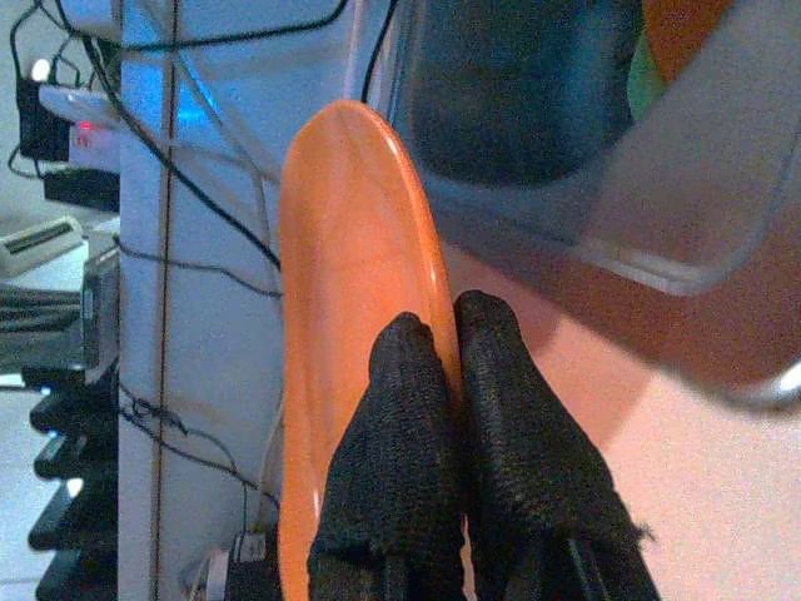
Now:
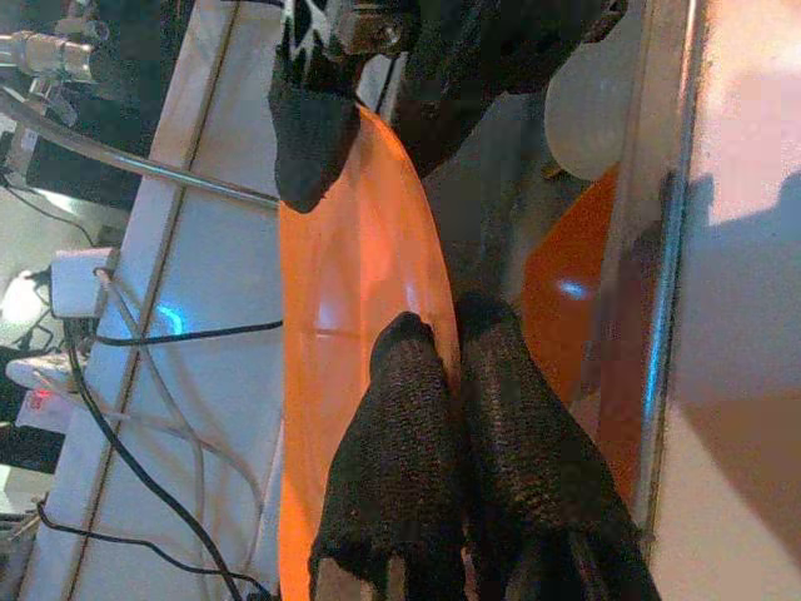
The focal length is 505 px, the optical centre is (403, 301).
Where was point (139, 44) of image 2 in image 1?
out of view
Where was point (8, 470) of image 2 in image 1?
[76, 211]
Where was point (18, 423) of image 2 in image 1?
[70, 164]
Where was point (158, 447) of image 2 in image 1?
[214, 179]
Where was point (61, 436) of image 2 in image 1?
[116, 175]
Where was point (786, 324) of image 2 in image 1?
out of view
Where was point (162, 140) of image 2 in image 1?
out of view
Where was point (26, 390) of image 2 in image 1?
[68, 124]
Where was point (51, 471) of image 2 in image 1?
[115, 208]
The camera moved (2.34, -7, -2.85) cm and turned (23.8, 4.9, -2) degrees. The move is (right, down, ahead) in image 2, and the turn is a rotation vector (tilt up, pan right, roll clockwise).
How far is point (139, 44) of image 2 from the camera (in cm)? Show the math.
Same point in image 1: out of view, so can't triangulate
Depth by eye: about 57.2 cm
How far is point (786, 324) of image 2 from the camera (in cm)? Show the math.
Same point in image 1: out of view, so can't triangulate
Depth by eye: about 11.4 cm
